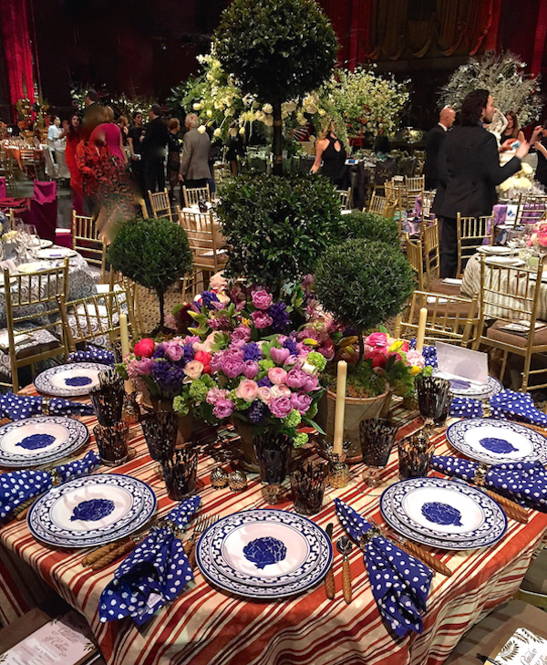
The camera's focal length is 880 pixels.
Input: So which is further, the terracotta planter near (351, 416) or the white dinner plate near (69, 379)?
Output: The white dinner plate is the more distant one.
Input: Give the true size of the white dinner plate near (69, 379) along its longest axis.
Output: Approximately 0.24m.
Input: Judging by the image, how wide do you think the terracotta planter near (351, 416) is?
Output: About 0.18m, judging by the image.
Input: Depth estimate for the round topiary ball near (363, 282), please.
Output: 2.18m from the camera.
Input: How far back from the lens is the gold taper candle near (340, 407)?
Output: 2.23m from the camera.
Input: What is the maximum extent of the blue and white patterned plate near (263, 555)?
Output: It comes to about 0.31m.
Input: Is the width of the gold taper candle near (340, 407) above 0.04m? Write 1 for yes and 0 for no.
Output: 0
